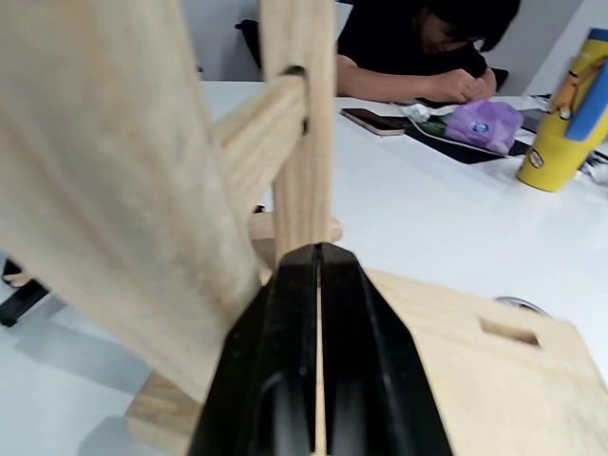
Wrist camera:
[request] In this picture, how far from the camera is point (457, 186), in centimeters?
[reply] 41.1 centimeters
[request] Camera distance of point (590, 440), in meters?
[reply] 0.122 meters
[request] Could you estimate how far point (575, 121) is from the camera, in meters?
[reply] 0.365 meters
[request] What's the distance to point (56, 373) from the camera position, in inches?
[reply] 6.0 inches
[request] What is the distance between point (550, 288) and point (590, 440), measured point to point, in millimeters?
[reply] 174 millimeters
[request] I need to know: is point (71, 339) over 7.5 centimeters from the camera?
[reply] yes
